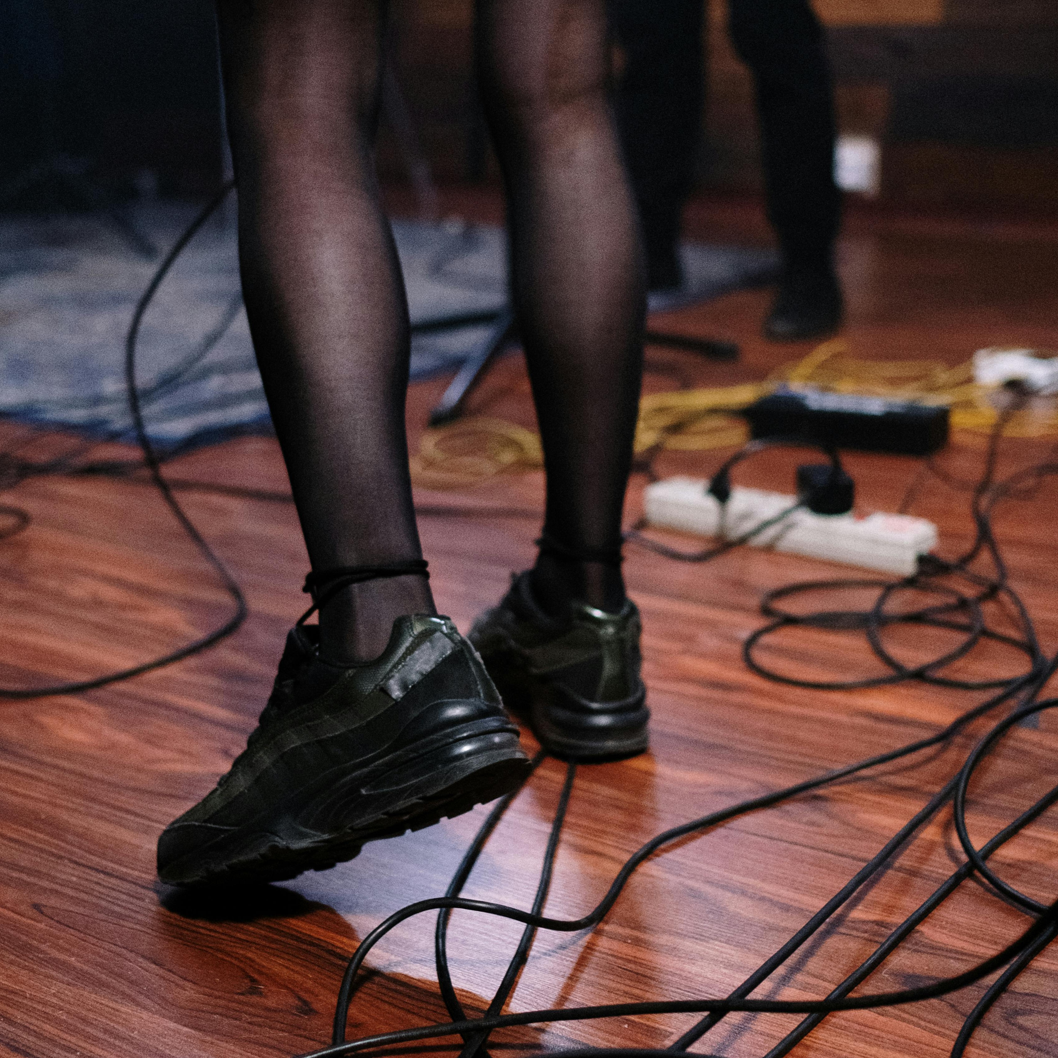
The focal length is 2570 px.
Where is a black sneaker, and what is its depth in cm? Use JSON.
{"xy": [351, 761], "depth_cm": 168.4}
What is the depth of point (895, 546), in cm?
239.3
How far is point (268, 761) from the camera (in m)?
1.709
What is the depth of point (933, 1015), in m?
1.603
